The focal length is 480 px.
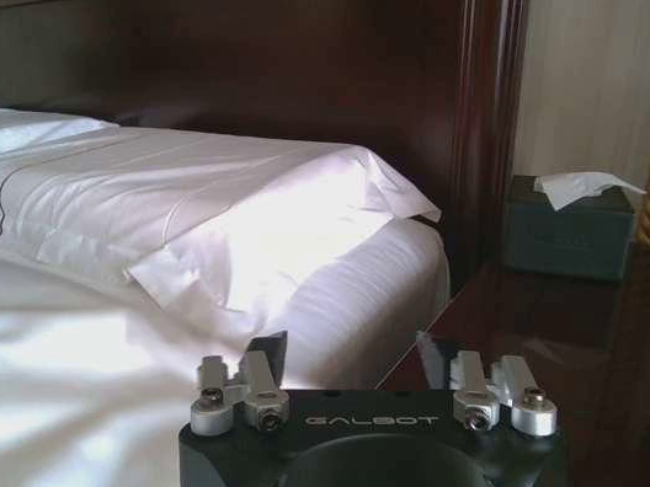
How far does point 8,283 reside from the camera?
1.988 ft

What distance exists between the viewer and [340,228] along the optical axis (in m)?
0.64

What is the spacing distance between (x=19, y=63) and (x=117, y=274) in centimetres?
124.2

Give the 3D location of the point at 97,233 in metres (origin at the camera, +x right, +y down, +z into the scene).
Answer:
(-0.285, -0.013, 0.607)

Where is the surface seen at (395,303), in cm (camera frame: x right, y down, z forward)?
(9.0, 7.5, 61.0)

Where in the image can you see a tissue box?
(570, 228)

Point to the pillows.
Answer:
(216,215)

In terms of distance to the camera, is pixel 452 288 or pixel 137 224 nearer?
pixel 137 224

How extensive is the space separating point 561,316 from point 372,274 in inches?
8.92

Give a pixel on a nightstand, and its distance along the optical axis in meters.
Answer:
(608, 346), 0.399 meters

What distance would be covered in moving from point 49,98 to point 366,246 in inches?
48.16

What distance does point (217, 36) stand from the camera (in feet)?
3.16

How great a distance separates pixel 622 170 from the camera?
660mm

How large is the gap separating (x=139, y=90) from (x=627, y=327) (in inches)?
44.08

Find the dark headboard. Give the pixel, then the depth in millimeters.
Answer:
(252, 49), 924 millimeters

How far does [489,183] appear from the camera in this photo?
29.05 inches

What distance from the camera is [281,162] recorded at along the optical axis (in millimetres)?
666

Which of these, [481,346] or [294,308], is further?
[294,308]

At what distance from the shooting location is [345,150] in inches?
28.18

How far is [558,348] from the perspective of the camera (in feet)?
1.31

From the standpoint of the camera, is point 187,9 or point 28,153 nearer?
point 28,153
